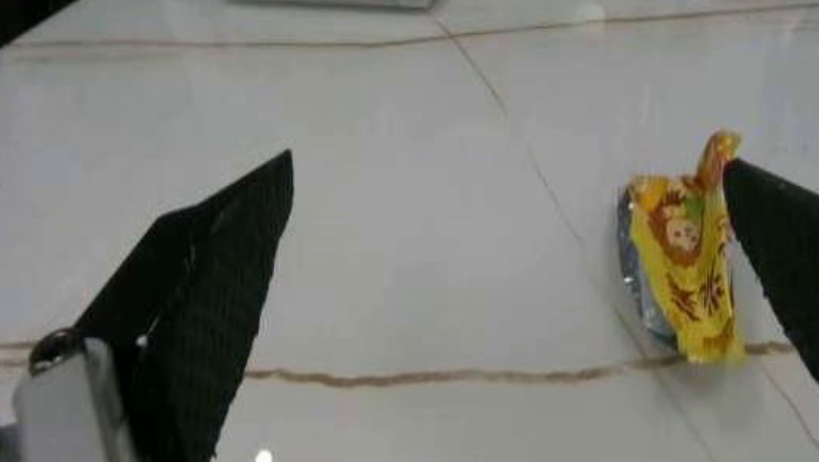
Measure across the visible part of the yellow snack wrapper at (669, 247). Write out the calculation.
Actual span ≈ 4.2 cm
Opposite edges: (634, 248), (725, 246)
Span in the image = √((725 - 634)² + (248 - 246)²) = 91 px
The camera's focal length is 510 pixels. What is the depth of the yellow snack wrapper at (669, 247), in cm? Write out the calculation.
Depth = focal length × actual span / span in the image = 510 × 4.2 / 91 = 23.5 cm
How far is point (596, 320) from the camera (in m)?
0.27
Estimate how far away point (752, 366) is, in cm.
23.9
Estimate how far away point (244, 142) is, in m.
0.44
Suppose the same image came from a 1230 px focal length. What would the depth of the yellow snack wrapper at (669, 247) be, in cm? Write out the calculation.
Depth = focal length × actual span / span in the image = 1230 × 4.2 / 91 = 56.8 cm
